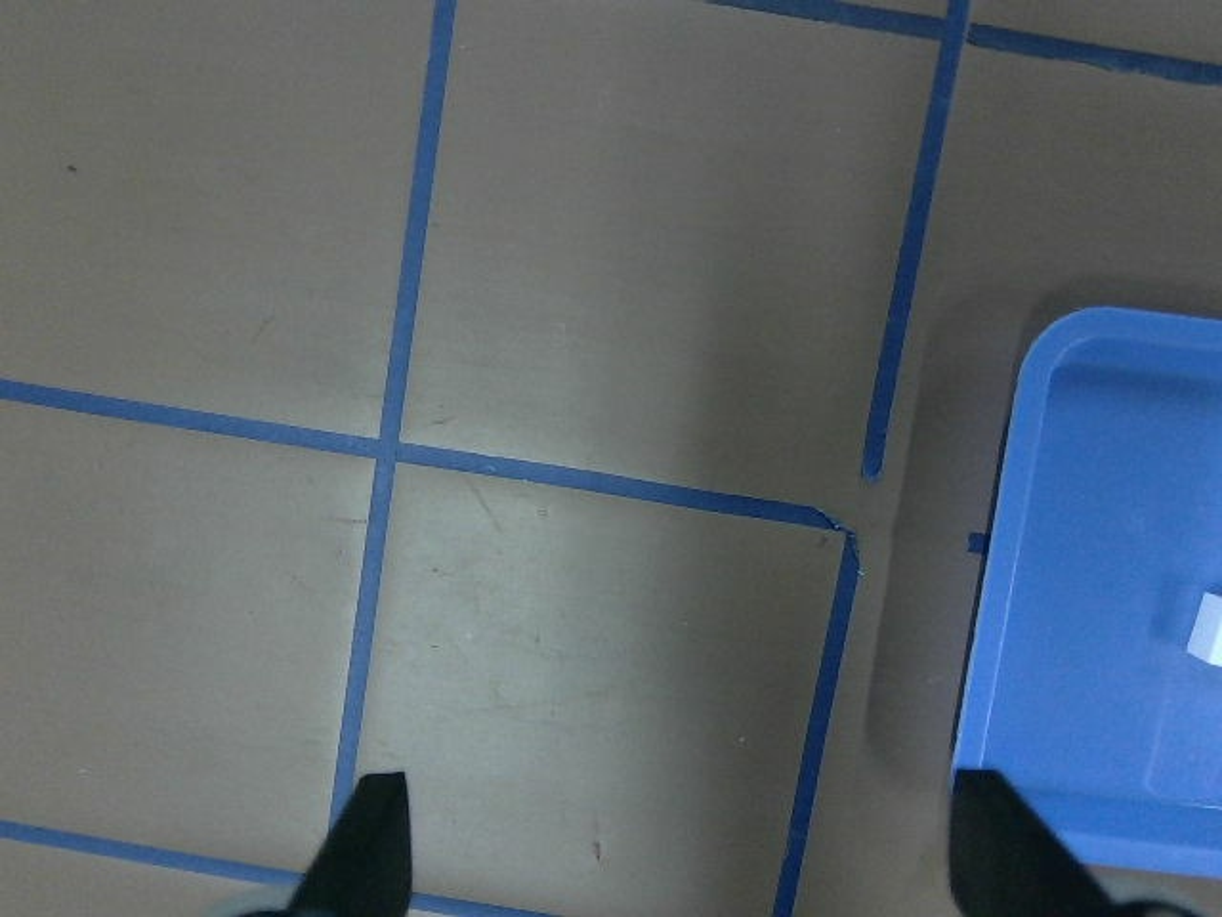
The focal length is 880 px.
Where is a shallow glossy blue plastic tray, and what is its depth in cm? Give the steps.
Position in the image: (1089, 702)
Opposite edges: (1088, 310), (1088, 860)
Apparent span = 860 - 310 = 550 px
True span: about 26.7 cm
Depth = focal length * true span / apparent span = 880 * 26.7 / 550 = 42.7 cm
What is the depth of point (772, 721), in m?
0.458
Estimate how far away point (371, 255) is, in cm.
43.9
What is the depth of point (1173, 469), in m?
0.436
